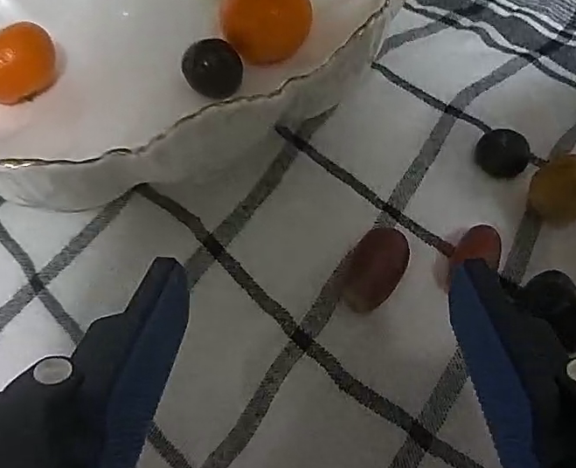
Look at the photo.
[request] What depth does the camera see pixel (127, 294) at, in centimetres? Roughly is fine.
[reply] 20 cm.
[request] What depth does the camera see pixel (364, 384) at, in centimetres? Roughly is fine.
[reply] 17 cm.
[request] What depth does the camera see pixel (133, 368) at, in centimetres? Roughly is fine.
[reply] 9 cm.
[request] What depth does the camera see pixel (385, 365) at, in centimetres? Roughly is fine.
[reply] 17 cm.
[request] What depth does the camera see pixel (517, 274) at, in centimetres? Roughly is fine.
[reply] 18 cm.
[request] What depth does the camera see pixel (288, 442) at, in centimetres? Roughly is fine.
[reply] 16 cm.
